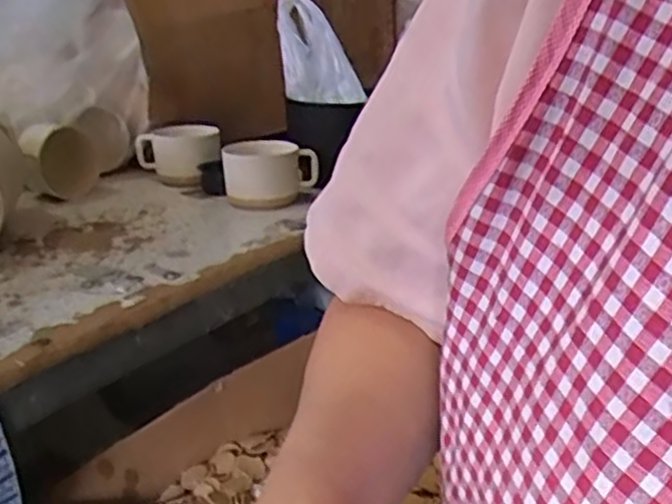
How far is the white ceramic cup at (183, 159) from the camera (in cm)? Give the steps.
Endpoints: (136, 155), (221, 155)
Actual size: about 11.4 cm
Apparent size = 221 - 136 = 85 px
Focal length: about 730 px
Depth = focal length * actual size / apparent size = 730 * 11.4 / 85 = 97.9 cm
